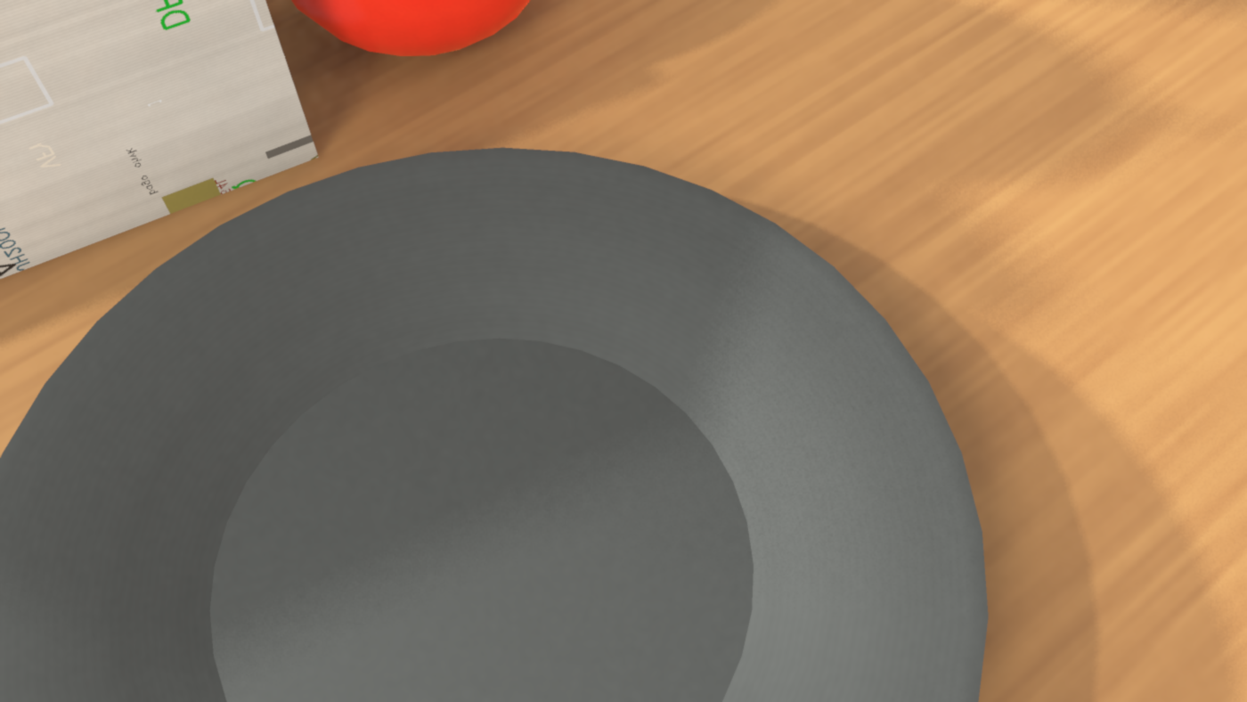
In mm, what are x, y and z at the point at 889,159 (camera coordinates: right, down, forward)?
(61, -44, 277)

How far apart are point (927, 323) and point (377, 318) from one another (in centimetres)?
11.4

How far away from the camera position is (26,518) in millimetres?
212

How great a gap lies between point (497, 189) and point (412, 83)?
0.06m

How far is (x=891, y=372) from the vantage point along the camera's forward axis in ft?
0.74

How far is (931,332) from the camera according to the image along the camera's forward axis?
0.25 m

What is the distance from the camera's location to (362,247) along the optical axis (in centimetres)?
24.8

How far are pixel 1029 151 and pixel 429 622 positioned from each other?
17.1 cm

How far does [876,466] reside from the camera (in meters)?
0.22

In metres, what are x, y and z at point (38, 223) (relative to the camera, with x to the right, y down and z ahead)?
(-0.123, -0.027, 0.254)

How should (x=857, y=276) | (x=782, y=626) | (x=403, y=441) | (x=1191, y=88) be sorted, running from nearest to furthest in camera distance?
1. (x=782, y=626)
2. (x=403, y=441)
3. (x=857, y=276)
4. (x=1191, y=88)

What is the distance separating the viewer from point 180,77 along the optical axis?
24.3 cm

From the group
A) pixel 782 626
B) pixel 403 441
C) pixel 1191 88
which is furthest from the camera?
pixel 1191 88

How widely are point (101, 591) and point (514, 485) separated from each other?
2.95 inches

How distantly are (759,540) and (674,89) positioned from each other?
0.12 m

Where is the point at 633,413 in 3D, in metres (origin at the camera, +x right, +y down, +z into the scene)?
(0.002, 0.012, 0.237)

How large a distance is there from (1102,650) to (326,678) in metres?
0.14

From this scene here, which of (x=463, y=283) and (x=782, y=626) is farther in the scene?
(x=463, y=283)

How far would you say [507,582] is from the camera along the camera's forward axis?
21.9cm

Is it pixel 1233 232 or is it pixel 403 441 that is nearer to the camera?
pixel 403 441

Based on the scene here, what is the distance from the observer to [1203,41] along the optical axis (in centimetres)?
29.6

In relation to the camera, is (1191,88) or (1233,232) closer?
(1233,232)

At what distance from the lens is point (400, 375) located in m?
0.24
